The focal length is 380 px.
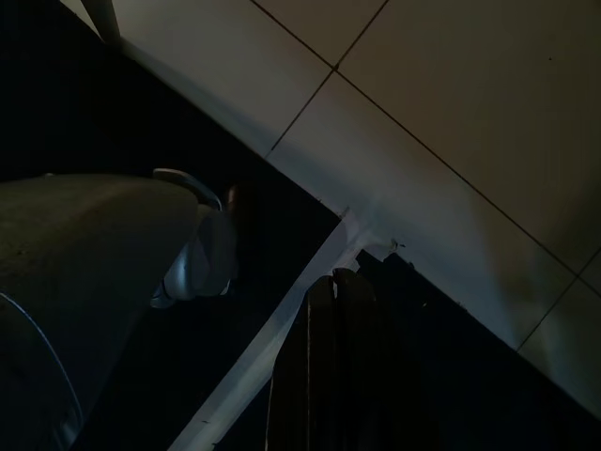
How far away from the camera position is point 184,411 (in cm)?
64.1

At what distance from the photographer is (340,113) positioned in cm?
64.0

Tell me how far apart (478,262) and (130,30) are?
69.9 centimetres

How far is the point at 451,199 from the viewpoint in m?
0.651

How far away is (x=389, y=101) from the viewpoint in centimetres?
64.0

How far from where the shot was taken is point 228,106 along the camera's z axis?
62.7 centimetres

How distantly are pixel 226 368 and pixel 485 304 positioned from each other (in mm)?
465

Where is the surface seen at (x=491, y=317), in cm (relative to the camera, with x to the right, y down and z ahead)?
(34.1, 17.2, 66.8)

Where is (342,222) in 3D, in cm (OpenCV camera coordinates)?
(7.1, 0.3, 64.0)

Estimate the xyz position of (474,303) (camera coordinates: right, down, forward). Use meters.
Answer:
(0.308, 0.145, 0.662)

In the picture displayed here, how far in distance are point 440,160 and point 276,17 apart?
36.7 cm

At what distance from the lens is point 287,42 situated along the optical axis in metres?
0.630

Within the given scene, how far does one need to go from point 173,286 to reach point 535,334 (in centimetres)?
67.2

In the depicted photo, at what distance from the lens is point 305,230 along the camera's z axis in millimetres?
638

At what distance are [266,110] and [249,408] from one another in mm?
507

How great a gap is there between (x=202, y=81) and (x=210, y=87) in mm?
17

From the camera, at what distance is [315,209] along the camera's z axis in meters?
0.639

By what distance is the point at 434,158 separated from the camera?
2.123 ft
